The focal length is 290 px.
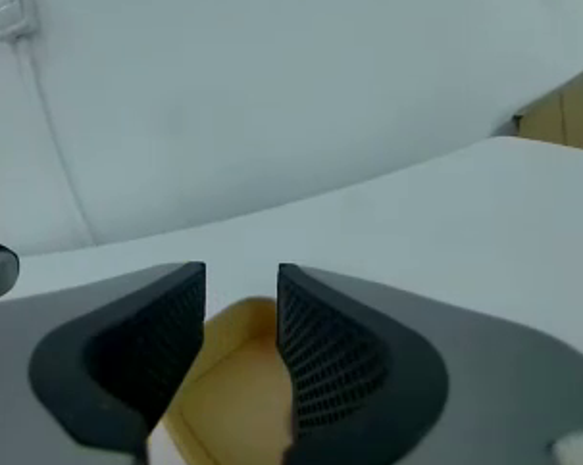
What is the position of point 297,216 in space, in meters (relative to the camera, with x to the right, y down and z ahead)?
(0.009, -0.025, 0.472)

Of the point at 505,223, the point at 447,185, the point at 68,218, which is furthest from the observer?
the point at 68,218

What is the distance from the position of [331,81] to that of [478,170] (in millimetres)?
314

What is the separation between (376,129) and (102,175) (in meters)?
0.585

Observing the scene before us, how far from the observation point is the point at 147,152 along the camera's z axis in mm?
506

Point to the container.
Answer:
[233,425]

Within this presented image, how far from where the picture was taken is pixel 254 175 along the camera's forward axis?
57.4cm

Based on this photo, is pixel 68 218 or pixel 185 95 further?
pixel 68 218

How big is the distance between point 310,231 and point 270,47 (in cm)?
35.0

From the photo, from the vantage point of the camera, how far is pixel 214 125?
511 millimetres

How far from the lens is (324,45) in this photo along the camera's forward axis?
1.595ft

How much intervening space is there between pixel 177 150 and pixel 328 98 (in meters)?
0.320

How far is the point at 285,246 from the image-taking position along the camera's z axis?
1.332 feet

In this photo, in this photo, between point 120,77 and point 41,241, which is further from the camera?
point 41,241

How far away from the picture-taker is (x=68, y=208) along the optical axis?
0.523 m

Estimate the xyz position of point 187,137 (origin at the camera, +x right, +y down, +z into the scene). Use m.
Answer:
(-0.199, -0.175, 0.510)

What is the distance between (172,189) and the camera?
551 millimetres

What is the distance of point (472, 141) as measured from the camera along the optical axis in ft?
2.202
